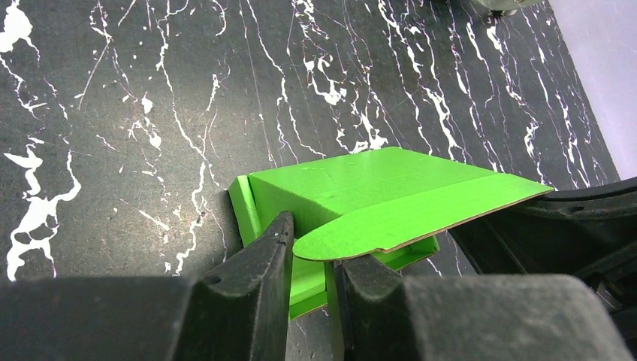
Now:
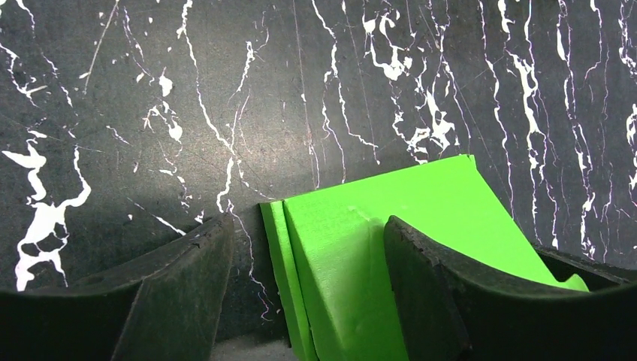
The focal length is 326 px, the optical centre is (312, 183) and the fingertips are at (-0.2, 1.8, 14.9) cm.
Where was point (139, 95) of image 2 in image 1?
[124, 111]
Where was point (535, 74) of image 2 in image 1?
[446, 102]
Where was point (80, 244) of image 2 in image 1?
[69, 234]
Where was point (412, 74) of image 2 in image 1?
[347, 100]
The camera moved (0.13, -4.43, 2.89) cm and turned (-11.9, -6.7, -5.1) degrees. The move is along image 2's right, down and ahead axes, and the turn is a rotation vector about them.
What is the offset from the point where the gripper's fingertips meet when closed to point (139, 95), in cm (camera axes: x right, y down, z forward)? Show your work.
In image 1: (124, 111)
Lens distortion: small
With the camera's turn undone = (124, 111) rotated by (11.9, 6.7, 5.1) degrees = (170, 27)
Parallax in y = 27 − 95 = -68 px
Pixels from centre = 27 − 183 = -156 px
Depth = (focal length × move down − pixels from centre × move ahead) ÷ parallax = (326 × (-4.43) − (-156) × 2.89) ÷ (-68) = (-1444.18 − (-450.84)) ÷ (-68) = -993.34 ÷ (-68) = 14.6 cm
Right of the camera = (x − centre x) × depth ÷ focal length = (139 − 312) × 14.6 ÷ 326 = -7.7 cm
Down from the camera = (y − centre y) × depth ÷ focal length = (95 − 183) × 14.6 ÷ 326 = -3.9 cm
From the fingertips = (right, down, depth) − fingertips = (-7.7, -3.9, 14.6) − (-0.2, 1.8, 14.9) = (-7.5, -5.7, -0.3) cm
Between the fingers? no
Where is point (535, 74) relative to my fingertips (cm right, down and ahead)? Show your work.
In image 1: (446, 102)
Lens distortion: small
With the camera's turn undone = (446, 102) rotated by (11.9, 6.7, 5.1) degrees = (517, 34)
Parallax in y = 34 − 74 = -40 px
Pixels from centre = 34 − 183 = -149 px
Depth = (focal length × move down − pixels from centre × move ahead) ÷ parallax = (326 × (-4.43) − (-149) × 2.89) ÷ (-40) = (-1444.18 − (-430.61)) ÷ (-40) = -1013.57 ÷ (-40) = 25.3 cm
Right of the camera ≈ 17.6 cm
Down from the camera ≈ -8.6 cm
From the fingertips = (right, down, depth) − fingertips = (17.6, -8.6, 25.3) − (-0.2, 1.8, 14.9) = (17.8, -10.4, 10.4) cm
Between the fingers? no
